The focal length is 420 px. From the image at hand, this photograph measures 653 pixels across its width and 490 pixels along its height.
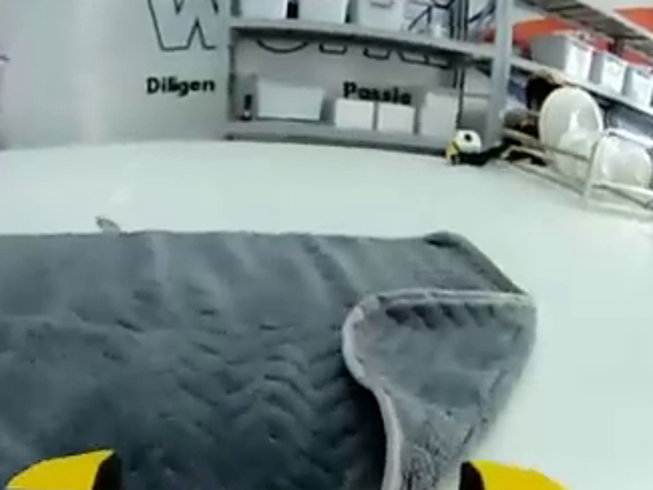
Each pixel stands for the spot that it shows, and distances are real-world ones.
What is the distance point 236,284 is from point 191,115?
258.5 centimetres

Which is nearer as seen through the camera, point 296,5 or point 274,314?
point 274,314

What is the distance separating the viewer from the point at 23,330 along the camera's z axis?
214mm

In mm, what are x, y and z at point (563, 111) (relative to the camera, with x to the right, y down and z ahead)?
(586, -330, 889)

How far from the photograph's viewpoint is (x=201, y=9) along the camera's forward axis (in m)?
2.365

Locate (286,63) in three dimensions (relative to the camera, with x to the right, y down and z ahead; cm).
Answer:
(-23.6, -118.5, 257.6)

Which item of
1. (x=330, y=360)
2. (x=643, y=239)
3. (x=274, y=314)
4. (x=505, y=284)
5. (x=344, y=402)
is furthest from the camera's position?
(x=643, y=239)

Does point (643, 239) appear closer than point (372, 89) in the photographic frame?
Yes

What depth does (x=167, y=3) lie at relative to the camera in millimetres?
2301

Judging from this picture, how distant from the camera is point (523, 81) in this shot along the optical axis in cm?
259.4

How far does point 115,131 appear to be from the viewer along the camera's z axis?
251.1 cm

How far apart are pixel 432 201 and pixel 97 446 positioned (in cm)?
57.3

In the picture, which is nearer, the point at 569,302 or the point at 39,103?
the point at 569,302

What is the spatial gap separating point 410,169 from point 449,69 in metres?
2.202

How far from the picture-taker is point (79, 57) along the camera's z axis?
219.8cm

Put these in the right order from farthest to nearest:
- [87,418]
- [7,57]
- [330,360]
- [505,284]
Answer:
[7,57] → [505,284] → [330,360] → [87,418]

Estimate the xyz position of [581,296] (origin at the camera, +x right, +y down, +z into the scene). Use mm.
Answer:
(250, 45, 358)

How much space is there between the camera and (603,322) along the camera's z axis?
1.024 feet

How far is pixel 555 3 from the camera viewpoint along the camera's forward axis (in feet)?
7.551

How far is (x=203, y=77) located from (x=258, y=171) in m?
2.132

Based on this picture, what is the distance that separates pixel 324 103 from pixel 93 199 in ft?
7.008

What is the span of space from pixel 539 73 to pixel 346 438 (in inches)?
106.07

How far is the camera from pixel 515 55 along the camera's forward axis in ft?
8.608
